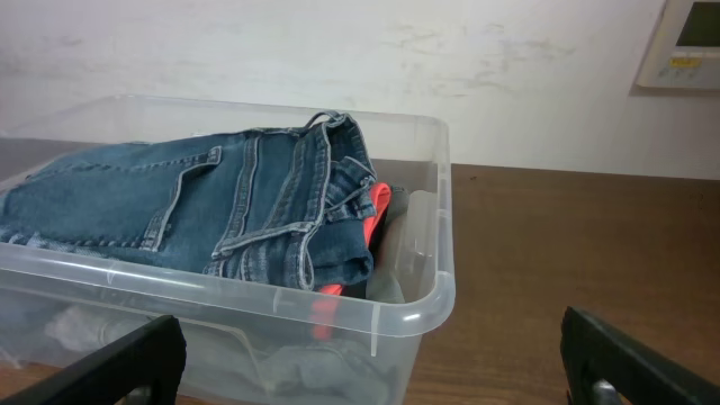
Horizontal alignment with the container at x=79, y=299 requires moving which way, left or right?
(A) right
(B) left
(B) left
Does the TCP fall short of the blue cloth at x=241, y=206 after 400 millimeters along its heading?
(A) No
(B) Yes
(A) No
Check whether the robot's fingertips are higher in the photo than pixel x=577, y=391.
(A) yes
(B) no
(A) yes
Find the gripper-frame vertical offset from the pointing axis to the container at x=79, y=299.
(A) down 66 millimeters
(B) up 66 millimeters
(A) down 66 millimeters
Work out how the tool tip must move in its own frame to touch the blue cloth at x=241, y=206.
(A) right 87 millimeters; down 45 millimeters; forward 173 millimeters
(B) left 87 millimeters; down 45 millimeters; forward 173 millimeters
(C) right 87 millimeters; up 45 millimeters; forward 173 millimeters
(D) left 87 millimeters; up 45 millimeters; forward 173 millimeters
(B) left 87 millimeters; down 45 millimeters; forward 173 millimeters
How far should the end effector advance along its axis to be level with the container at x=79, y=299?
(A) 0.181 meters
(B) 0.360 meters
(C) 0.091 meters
(C) 0.091 meters
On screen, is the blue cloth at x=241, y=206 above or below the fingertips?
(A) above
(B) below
(A) above
